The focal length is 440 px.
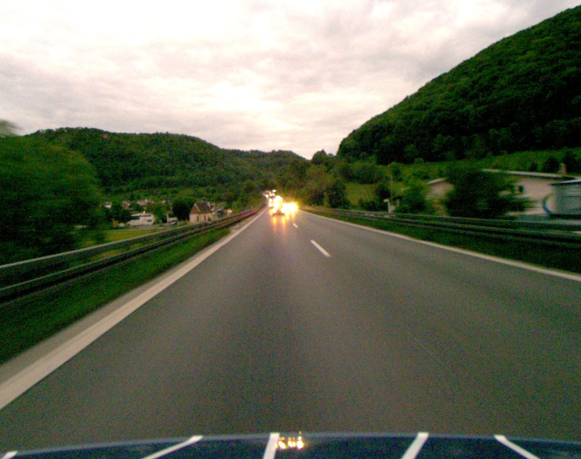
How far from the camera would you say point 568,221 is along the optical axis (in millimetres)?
32312

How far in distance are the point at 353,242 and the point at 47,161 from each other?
53.4 ft

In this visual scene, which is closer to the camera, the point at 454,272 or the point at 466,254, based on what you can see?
the point at 454,272

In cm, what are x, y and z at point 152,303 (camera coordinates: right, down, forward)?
(-260, 137, 814)

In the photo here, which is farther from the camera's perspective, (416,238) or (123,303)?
(416,238)

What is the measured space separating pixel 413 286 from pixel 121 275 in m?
6.66

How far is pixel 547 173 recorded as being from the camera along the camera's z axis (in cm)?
6626

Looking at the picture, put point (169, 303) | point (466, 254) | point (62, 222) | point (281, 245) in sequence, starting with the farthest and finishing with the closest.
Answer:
point (62, 222), point (281, 245), point (466, 254), point (169, 303)

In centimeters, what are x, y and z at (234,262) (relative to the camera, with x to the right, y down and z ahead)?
(-179, 103, 1372)

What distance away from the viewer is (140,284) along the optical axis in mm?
9741

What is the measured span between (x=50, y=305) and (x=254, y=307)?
10.8ft

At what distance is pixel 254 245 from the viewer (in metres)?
19.1

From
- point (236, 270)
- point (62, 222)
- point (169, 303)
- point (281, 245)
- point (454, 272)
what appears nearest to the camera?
point (169, 303)

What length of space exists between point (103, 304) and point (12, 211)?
15.4 metres

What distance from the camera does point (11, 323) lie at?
18.7ft

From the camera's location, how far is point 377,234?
78.1 feet

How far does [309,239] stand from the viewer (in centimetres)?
2200

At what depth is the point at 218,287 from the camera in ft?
31.2

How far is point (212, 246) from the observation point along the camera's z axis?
64.1ft

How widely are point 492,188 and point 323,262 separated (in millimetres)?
13124

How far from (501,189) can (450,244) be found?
7596 millimetres

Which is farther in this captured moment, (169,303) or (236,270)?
(236,270)

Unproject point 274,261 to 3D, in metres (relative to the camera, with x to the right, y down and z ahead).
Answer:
(-0.52, 0.98, 13.64)
